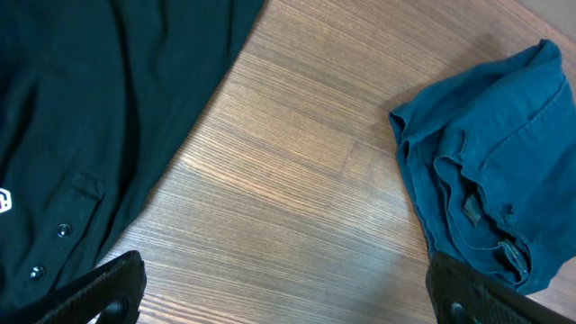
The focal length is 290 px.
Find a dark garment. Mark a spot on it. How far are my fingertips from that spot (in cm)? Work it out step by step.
Where the fingertips would meet: pixel (285, 266), depth ~ 9.5 cm
Dark garment: pixel (484, 129), depth ~ 31.5 cm
Forward = object depth - fingertip depth = 31.5 - 9.5 = 22.0 cm
Right of the fingertips ~ 21.4 cm
Down from the fingertips ~ -7.0 cm
Distance = sqrt(forward**2 + right**2 + down**2) = sqrt(22.0**2 + 21.4**2 + (-7.0)**2) = 31.5 cm
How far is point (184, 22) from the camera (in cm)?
27.7
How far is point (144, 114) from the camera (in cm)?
26.9
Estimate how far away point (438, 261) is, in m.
0.09
